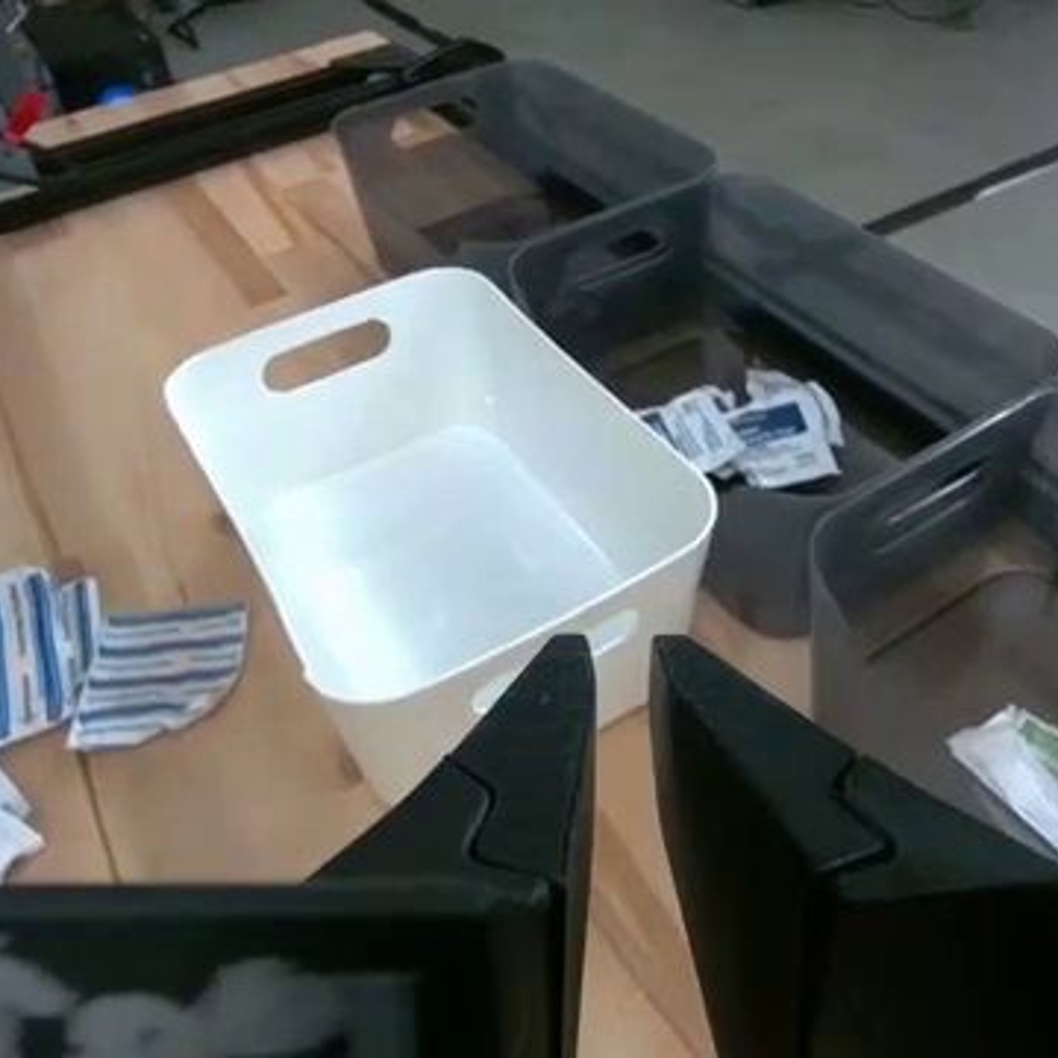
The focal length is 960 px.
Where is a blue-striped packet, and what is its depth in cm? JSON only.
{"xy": [166, 662], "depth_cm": 36.8}
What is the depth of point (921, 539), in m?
0.330
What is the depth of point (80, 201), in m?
0.658
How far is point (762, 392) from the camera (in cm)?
42.9
